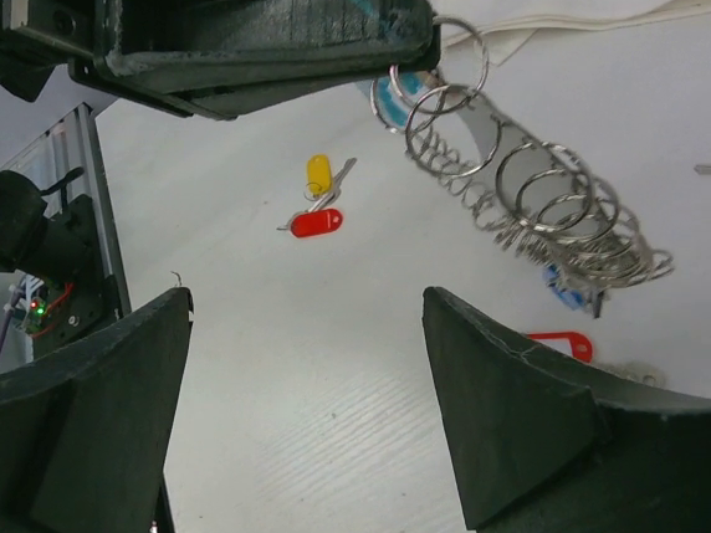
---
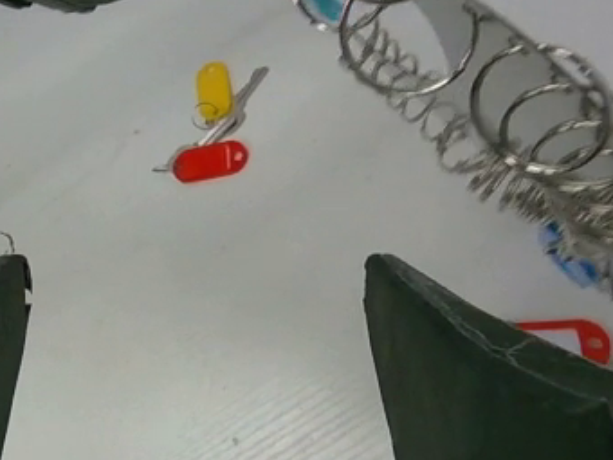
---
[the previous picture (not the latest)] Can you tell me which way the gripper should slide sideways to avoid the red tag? Left.
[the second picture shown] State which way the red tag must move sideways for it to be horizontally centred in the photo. Left.
